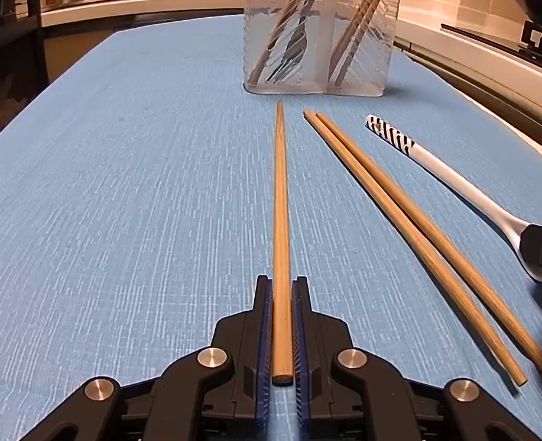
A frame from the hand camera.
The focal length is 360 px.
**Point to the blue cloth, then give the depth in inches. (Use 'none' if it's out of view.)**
<106, 225>, 6.4 in

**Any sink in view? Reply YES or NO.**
NO

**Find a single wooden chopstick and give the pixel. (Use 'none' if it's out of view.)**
<281, 225>

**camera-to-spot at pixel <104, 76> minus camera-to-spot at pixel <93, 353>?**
The difference in camera distance, the spot at pixel <104, 76> minus the spot at pixel <93, 353>, is 9.9 in.

